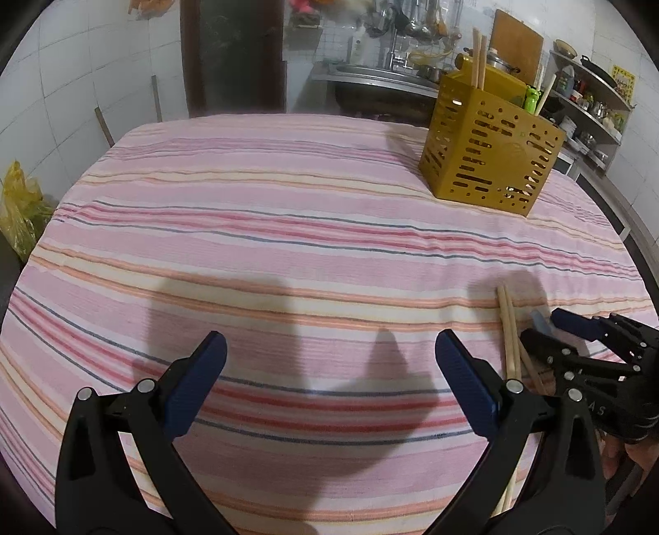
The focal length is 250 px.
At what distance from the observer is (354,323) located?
6.02 inches

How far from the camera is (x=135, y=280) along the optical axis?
15.1cm

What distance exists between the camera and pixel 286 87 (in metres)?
1.220

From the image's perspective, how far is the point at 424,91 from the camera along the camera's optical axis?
0.770 m

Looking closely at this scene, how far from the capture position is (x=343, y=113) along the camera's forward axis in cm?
98.2

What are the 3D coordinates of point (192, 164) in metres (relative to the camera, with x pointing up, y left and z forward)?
(0.116, 0.161, 0.253)

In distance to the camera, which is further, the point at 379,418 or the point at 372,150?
the point at 372,150

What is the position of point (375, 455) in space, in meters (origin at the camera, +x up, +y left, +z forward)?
(-0.100, -0.024, 0.102)

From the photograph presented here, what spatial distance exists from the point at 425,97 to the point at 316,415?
1.147m

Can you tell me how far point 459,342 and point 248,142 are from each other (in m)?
0.317

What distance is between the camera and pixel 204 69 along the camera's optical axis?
41.97 inches

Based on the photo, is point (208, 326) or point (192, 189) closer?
point (208, 326)

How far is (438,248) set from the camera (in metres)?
0.200

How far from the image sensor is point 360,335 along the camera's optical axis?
0.486 feet

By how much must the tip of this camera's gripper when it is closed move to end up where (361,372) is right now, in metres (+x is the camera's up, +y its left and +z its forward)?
(-0.027, -0.018, 0.003)

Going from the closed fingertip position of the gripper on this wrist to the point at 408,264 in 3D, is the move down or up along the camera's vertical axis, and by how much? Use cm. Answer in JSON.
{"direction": "up", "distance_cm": 3.3}

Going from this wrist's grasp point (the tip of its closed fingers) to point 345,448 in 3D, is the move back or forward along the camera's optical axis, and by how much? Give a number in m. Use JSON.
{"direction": "back", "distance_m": 0.026}

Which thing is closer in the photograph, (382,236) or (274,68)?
(382,236)

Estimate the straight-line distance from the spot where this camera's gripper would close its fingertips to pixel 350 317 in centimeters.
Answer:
2.8

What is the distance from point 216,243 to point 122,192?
16.9 cm

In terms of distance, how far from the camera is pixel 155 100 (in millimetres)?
1102

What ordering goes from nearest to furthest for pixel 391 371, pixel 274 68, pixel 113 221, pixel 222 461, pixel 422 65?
pixel 222 461, pixel 391 371, pixel 113 221, pixel 422 65, pixel 274 68

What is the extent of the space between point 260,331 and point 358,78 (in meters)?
0.941

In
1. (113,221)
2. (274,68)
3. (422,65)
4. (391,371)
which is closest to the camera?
(391,371)

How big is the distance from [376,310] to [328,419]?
0.075 meters

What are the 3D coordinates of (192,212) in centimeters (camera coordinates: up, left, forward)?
(4.5, 12.3, 20.2)

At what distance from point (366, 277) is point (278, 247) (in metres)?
0.068
